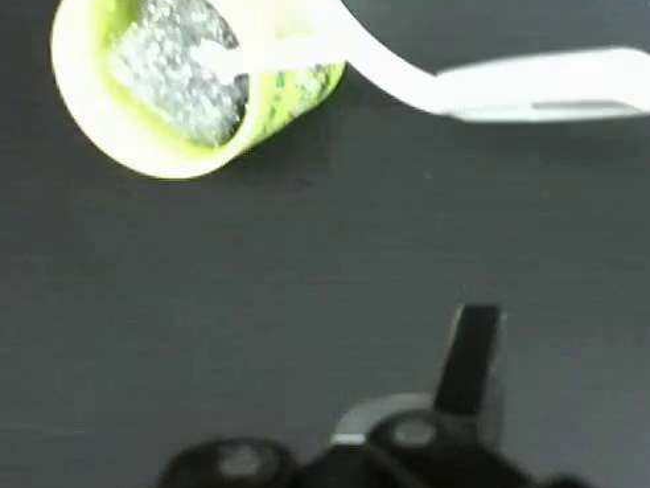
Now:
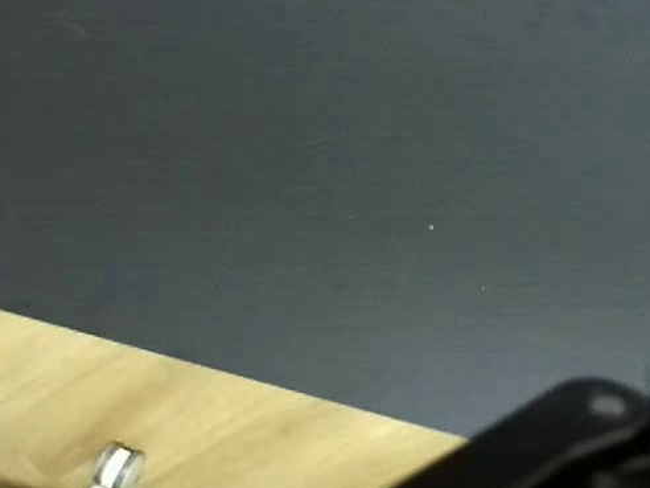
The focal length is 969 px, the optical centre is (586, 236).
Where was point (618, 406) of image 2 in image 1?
on the gripper
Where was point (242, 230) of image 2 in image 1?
out of view
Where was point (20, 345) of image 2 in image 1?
out of view
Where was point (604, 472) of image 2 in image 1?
on the gripper
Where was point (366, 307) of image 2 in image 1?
out of view
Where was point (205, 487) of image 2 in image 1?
out of view
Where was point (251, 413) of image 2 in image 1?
out of view
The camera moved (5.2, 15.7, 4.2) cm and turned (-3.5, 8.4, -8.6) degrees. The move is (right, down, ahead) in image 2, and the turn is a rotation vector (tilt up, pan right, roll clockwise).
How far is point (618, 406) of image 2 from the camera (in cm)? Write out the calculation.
Same point in image 1: it moves with the camera, so can't triangulate
Estimated depth ≈ 12.0 cm
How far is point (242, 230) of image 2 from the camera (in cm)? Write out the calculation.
Same point in image 1: out of view, so can't triangulate
Estimated depth ≈ 52.4 cm
